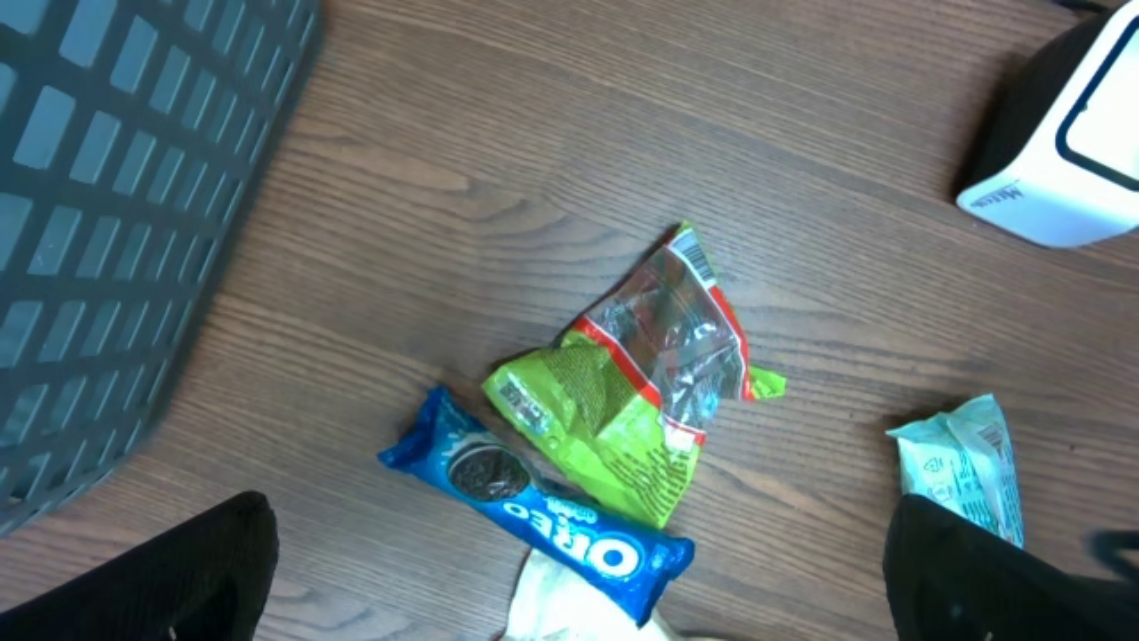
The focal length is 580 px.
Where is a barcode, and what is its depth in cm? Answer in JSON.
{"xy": [686, 246], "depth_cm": 35.7}
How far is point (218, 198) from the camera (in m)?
0.30
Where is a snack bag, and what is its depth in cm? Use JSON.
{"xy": [611, 397], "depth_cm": 34.6}
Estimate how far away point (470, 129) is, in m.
0.38
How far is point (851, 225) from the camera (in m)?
0.39
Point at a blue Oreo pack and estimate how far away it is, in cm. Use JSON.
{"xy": [623, 554], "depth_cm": 34.2}
